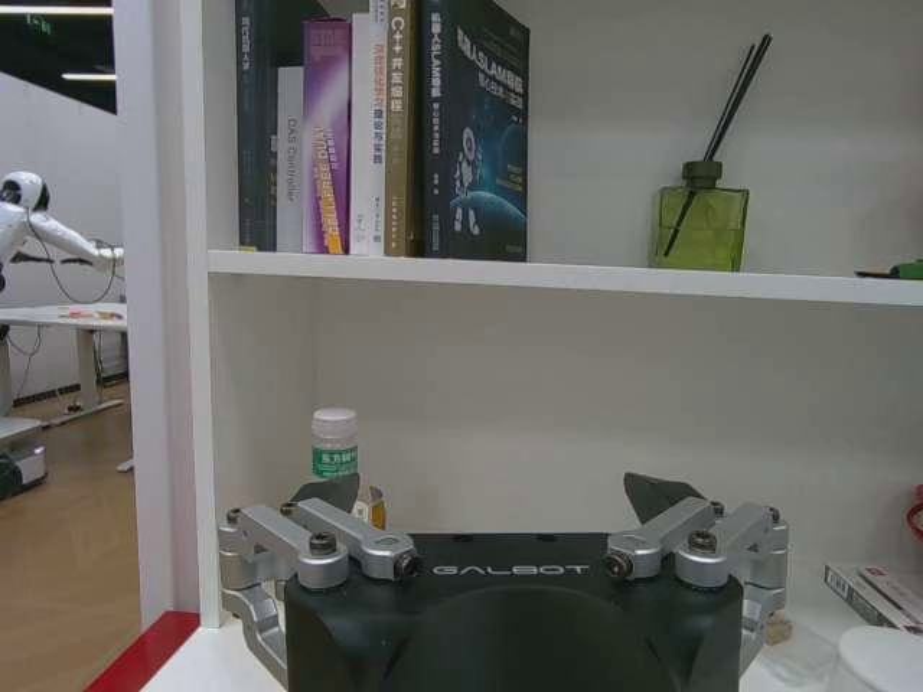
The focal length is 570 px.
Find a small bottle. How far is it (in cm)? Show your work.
Location: (700, 229)
Edges: (658, 211), (744, 220)
Size in pixels = sqrt((744 - 658)^2 + (220 - 211)^2) = 86 px
True size: about 8.7 cm
Distance = focal length * true size / size in pixels = 570 * 8.7 / 86 = 57.7 cm
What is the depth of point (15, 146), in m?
3.598
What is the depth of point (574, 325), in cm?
65.3
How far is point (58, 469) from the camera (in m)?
2.717
